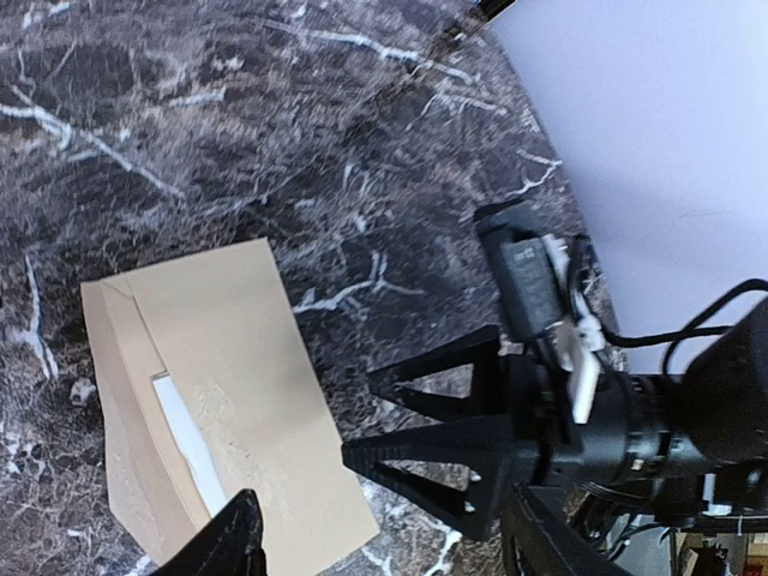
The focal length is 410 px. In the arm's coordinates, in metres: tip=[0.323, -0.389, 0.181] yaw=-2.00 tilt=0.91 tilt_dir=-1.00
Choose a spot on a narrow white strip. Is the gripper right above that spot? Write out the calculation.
Narrow white strip: at (187, 437)
Going straight down, the gripper lands at: (227, 453)
Error right in the picture ≈ -0.023 m
Error up in the picture ≈ 0.008 m
Picture right, in the arm's axes = (cos(yaw), sin(yaw)) = (cos(-2.00), sin(-2.00)) = (-0.416, -0.909)
Picture up, in the arm's axes = (-sin(yaw), cos(yaw)) = (0.909, -0.416)
Move = error right × picture right + error up × picture up = -0.023 × (-0.416, -0.909) + 0.008 × (0.909, -0.416) = (0.017, 0.018) m
Goal = tip + move = (0.323, -0.389) + (0.017, 0.018) = (0.340, -0.371) m
Length of the move = √(0.017² + 0.018²) = 0.025 m
Lined up (within 0.02 m)? 0.025 ≥ 0.02, so no
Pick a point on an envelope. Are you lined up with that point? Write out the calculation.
Envelope: at (204, 321)
Going straight down, the gripper lands at: (227, 453)
Error right in the picture ≈ -0.017 m
Error up in the picture ≈ 0.076 m
Picture right, in the arm's axes = (cos(yaw), sin(yaw)) = (cos(-2.00), sin(-2.00)) = (-0.416, -0.909)
Picture up, in the arm's axes = (-sin(yaw), cos(yaw)) = (0.909, -0.416)
Move = error right × picture right + error up × picture up = -0.017 × (-0.416, -0.909) + 0.076 × (0.909, -0.416) = (0.076, -0.016) m
Goal = tip + move = (0.323, -0.389) + (0.076, -0.016) = (0.399, -0.405) m
Length of the move = √(0.076² + (-0.016)²) = 0.078 m
Lined up (within 0.02 m)? 0.078 ≥ 0.02, so no
